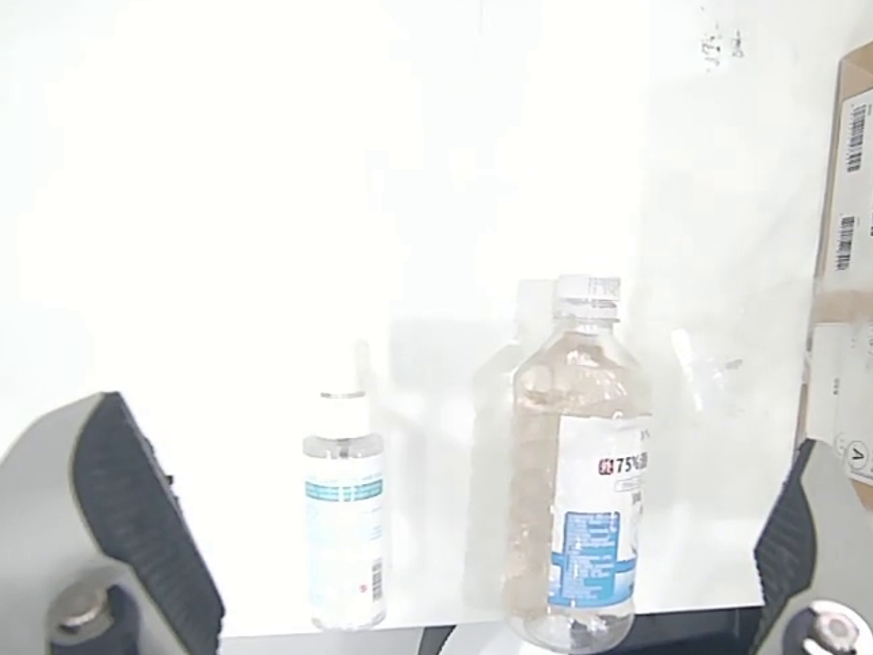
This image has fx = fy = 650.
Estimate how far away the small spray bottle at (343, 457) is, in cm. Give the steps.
True span: about 13.0 cm
Endpoints: (340, 363), (349, 628)
Span in the image = sqrt((349 - 340)^2 + (628 - 363)^2) = 265 px
Distance from the camera = focal length * true span / span in the image = 650 * 13.0 / 265 = 31.9 cm
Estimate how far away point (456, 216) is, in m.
0.323
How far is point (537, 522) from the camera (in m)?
0.318
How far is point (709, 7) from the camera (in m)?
0.324
